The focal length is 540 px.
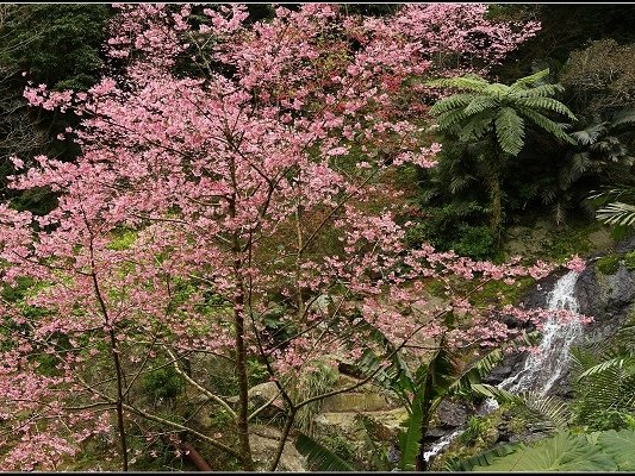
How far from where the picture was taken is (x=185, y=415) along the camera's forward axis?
7.53 m

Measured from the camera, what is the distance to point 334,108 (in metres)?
5.84

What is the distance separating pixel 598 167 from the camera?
34.4 ft

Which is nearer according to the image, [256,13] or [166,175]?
[166,175]

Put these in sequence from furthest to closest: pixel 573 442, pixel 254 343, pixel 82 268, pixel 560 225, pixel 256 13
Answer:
pixel 256 13 → pixel 560 225 → pixel 254 343 → pixel 82 268 → pixel 573 442

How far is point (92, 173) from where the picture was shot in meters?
4.93

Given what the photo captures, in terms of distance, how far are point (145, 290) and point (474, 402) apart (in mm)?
5355

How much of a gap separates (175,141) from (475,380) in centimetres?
386

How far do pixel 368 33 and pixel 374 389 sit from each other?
301 inches

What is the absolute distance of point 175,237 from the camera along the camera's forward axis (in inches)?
244

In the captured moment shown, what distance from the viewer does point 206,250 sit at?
542cm

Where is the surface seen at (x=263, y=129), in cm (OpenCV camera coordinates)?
(-51, -104, 517)

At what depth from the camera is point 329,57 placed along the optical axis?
1021 cm

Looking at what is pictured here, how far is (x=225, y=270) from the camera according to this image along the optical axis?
5.35 m

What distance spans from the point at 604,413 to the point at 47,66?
12.5 m

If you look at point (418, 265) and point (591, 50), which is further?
point (591, 50)

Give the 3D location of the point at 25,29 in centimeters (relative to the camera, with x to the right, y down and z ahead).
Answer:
(-668, -479, 1243)

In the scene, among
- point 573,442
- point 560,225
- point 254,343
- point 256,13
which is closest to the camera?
point 573,442

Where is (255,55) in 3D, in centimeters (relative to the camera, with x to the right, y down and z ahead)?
(-54, -159, 471)

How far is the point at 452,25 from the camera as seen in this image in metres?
12.4

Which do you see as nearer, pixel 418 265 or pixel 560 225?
pixel 418 265

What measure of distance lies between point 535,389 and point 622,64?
665cm

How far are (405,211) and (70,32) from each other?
8496 millimetres
